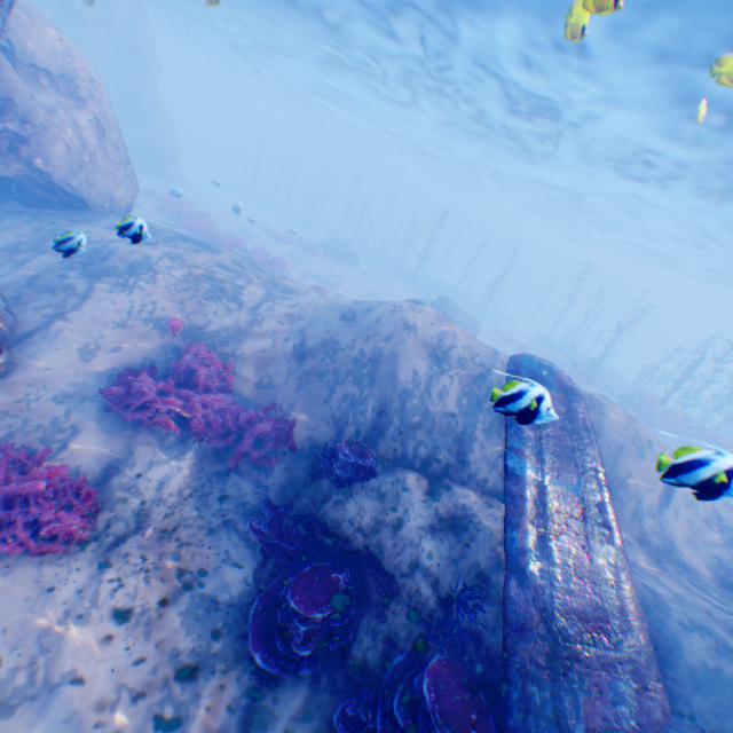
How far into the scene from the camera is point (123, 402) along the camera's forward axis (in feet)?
22.3

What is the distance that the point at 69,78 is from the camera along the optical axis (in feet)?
38.4

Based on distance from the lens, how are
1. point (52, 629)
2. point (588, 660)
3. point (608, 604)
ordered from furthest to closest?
point (608, 604) > point (588, 660) > point (52, 629)

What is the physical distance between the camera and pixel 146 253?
9750 mm

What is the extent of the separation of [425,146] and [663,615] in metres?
41.2

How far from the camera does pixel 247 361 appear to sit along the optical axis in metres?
8.58

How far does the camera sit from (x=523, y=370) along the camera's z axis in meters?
6.48

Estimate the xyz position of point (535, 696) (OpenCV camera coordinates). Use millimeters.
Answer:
(2029, 3969, 4402)

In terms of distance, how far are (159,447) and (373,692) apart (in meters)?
5.12

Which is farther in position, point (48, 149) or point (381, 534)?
point (48, 149)

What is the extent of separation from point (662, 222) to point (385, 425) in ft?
104

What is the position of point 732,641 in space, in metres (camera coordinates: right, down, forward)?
(5.55, 4.18, 5.56)

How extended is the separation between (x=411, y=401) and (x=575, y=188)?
97.4ft

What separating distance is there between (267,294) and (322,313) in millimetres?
1968

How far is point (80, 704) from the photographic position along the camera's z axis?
3.88 m

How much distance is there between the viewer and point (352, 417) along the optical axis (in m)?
8.07

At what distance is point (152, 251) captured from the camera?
9953 mm

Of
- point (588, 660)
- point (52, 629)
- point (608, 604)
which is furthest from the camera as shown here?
point (608, 604)

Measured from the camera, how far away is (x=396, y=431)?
26.5 ft

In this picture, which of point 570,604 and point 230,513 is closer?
point 570,604

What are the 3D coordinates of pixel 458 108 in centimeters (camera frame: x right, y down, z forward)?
(588, -1646, 2336)

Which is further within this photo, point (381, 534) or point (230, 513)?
point (230, 513)

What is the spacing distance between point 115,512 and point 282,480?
8.90 ft
